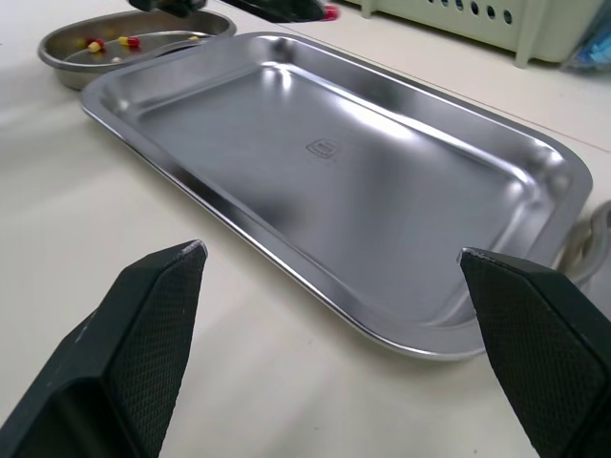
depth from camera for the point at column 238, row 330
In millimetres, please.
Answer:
159 mm.
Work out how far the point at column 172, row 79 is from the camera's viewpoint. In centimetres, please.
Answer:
29.8 cm.
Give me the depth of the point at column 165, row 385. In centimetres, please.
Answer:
7.2 cm.
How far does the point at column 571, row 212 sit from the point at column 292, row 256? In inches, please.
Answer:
6.3 in.
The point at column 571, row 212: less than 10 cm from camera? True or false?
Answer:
False.
